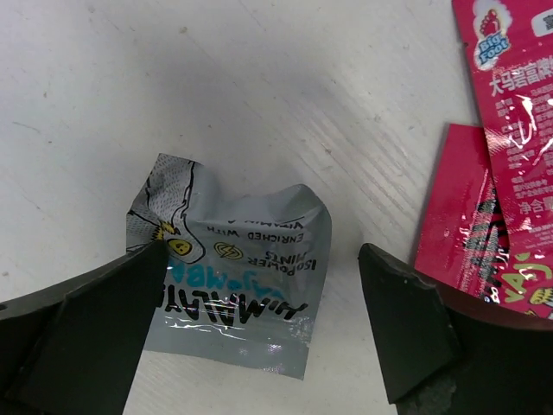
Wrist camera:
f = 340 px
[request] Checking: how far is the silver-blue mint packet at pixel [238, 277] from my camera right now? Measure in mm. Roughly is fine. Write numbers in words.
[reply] one hundred fifty millimetres
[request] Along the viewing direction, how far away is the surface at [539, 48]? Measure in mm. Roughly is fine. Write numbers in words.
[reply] one hundred twenty-one millimetres
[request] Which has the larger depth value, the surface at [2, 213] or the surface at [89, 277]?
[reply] the surface at [2, 213]
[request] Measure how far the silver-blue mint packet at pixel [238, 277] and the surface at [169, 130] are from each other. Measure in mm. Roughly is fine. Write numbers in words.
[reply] sixty-eight millimetres
